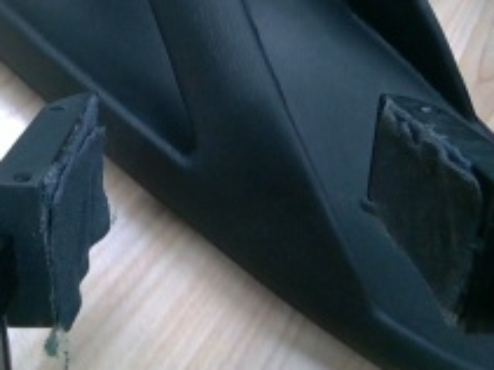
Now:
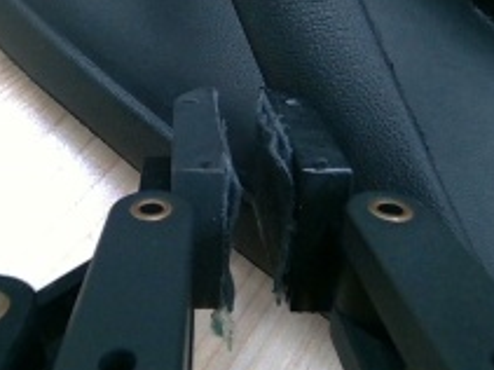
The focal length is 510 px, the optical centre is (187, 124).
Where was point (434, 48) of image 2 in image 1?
[319, 43]
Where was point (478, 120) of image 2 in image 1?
[351, 100]
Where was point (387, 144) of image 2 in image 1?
[251, 89]
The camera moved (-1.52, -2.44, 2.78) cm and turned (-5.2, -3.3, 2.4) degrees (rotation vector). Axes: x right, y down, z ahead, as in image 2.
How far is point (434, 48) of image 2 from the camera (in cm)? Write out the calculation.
Match in image 1: (319, 43)
Lens distortion: small
Without the rotation = (319, 43) rotated by (5.2, 3.3, -2.4) degrees = (349, -13)
Parallax in x = 349 - 434 = -85 px
Pixels from centre = 349 - 187 = 162 px
Depth = (focal length · move right - pixels from centre · move ahead) / parallax = (510 · (-1.52) - 162 · 2.78) / (-85) = (-775.2 - 450.36) / (-85) = -1225.56 / (-85) = 14.4 cm
